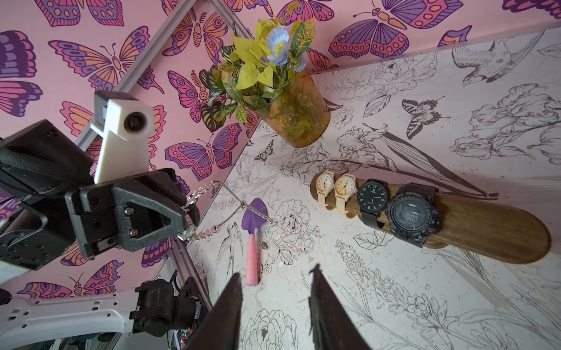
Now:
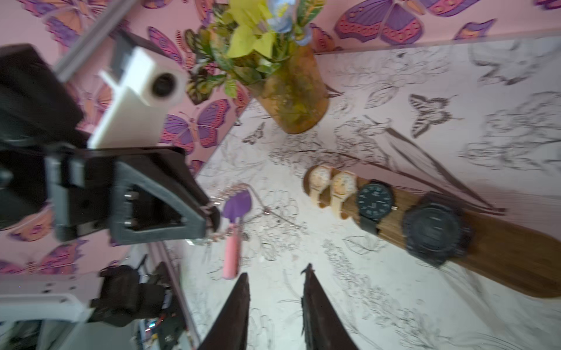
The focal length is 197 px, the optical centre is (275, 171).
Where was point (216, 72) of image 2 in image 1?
[228, 102]
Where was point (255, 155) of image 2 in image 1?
[267, 170]
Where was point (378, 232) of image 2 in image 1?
[381, 226]
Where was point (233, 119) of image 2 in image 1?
[245, 140]
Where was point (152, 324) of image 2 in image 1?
[185, 335]
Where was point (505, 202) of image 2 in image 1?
[495, 187]
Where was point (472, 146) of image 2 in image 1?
[462, 140]
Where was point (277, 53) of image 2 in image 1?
[278, 80]
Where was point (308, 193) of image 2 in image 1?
[316, 198]
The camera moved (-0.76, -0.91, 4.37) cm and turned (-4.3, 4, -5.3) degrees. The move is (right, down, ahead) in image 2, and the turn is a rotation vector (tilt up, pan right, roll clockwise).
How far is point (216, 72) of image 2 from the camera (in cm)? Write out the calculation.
Same point in image 1: (228, 102)
Lens distortion: small, but non-square pixels can throw off triangulation
Estimated depth ≈ 42.4 cm
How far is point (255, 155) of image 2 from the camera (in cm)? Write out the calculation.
Same point in image 1: (267, 170)
Lens distortion: small
With the camera's turn undone = (267, 170) rotated by (4.3, -4, 5.3) degrees = (254, 154)
Shift in x = 254 - 255 = -1 px, too small to triangulate
Estimated depth ≈ 54.8 cm
